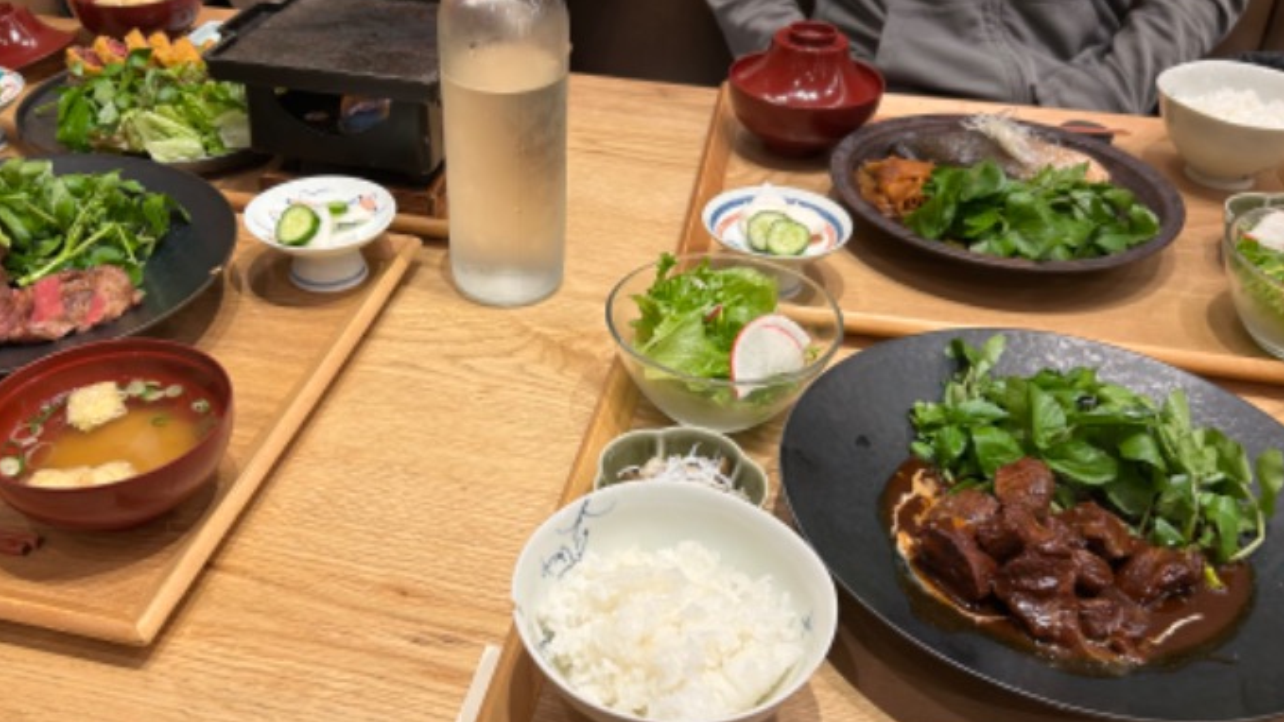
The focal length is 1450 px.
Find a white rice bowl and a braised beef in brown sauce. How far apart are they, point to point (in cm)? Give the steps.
White rice bowl: at (672, 611), depth: about 52.0 cm
Braised beef in brown sauce: at (1058, 567), depth: about 56.1 cm
Gap across the image: about 15.3 cm
Depth gap = 56.1 - 52.0 = 4.1 cm
Total distance = sqrt(gap across the image^2 + depth gap^2) = sqrt(15.3^2 + 4.1^2) = 15.8 cm
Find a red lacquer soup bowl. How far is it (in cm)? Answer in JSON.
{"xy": [104, 433], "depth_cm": 63.2}
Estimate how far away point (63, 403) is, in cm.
64.1
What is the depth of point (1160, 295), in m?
0.784
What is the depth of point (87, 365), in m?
0.653
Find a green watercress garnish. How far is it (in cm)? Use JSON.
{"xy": [1101, 452], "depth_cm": 61.2}
